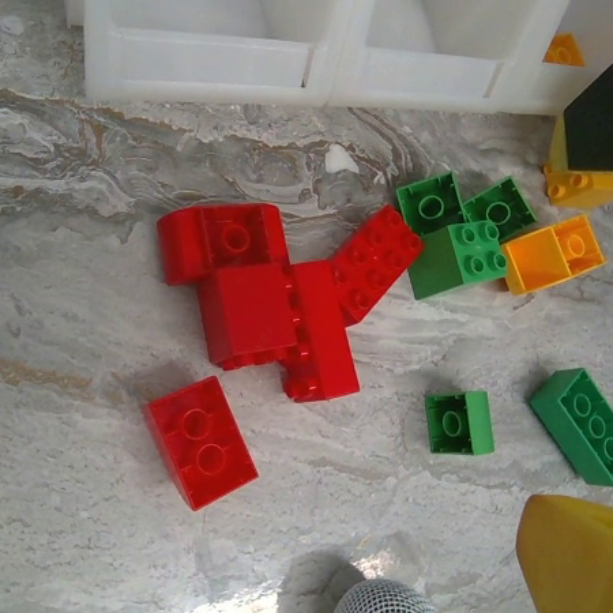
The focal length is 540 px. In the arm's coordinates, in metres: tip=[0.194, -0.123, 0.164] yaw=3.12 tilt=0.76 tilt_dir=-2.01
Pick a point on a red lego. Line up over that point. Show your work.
Red lego: at (194, 425)
Where the gripper would land: (123, 485)
Gap right in the image ≈ 0.024 m
Gap up in the image ≈ 0.025 m
Image right, in the arm's axes = (cos(yaw), sin(yaw)) = (cos(3.12), sin(3.12)) = (-1.000, 0.022)
Image up, in the arm's axes = (-sin(yaw), cos(yaw)) = (-0.022, -1.000)
Move = gap right × image right + gap up × image up = 0.024 × (-1.000, 0.022) + 0.025 × (-0.022, -1.000) = (-0.025, -0.024) m
Target = tip + move = (0.194, -0.123) + (-0.025, -0.024) = (0.169, -0.147) m
Distance to move = √((-0.025)² + (-0.024)²) = 0.035 m
Lined up before moving (within 0.02 m)? 0.035 ≥ 0.02, so no
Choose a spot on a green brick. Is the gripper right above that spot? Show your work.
Green brick: at (568, 402)
Where the gripper would land: (123, 485)
Gap right in the image ≈ 0.247 m
Gap up in the image ≈ 0.042 m
Image right, in the arm's axes = (cos(yaw), sin(yaw)) = (cos(3.12), sin(3.12)) = (-1.000, 0.022)
Image up, in the arm's axes = (-sin(yaw), cos(yaw)) = (-0.022, -1.000)
Move = gap right × image right + gap up × image up = 0.247 × (-1.000, 0.022) + 0.042 × (-0.022, -1.000) = (-0.248, -0.037) m
Target = tip + move = (0.194, -0.123) + (-0.248, -0.037) = (-0.054, -0.160) m
Distance to move = √((-0.248)² + (-0.037)²) = 0.251 m
Lined up (within 0.02 m)? 0.251 ≥ 0.02, so no
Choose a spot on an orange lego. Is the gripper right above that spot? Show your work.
Orange lego: at (559, 252)
Where the gripper would land: (123, 485)
Gap right in the image ≈ 0.223 m
Gap up in the image ≈ 0.121 m
Image right, in the arm's axes = (cos(yaw), sin(yaw)) = (cos(3.12), sin(3.12)) = (-1.000, 0.022)
Image up, in the arm's axes = (-sin(yaw), cos(yaw)) = (-0.022, -1.000)
Move = gap right × image right + gap up × image up = 0.223 × (-1.000, 0.022) + 0.121 × (-0.022, -1.000) = (-0.226, -0.116) m
Target = tip + move = (0.194, -0.123) + (-0.226, -0.116) = (-0.032, -0.239) m
Distance to move = √((-0.226)² + (-0.116)²) = 0.254 m
Lined up (within 0.02 m)? 0.254 ≥ 0.02, so no
